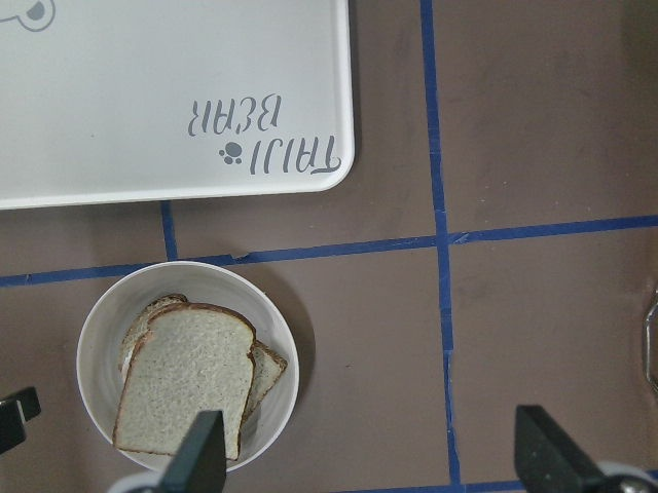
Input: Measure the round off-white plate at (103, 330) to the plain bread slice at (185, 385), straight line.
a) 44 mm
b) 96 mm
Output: b
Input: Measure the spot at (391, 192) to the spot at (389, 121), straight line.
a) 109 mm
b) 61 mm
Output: b
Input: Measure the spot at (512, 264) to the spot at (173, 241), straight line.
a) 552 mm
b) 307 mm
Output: b
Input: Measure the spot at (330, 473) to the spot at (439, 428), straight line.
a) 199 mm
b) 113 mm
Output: b
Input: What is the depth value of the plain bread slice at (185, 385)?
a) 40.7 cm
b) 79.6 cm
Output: a
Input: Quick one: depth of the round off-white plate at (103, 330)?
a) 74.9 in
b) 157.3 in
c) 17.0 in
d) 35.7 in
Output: c
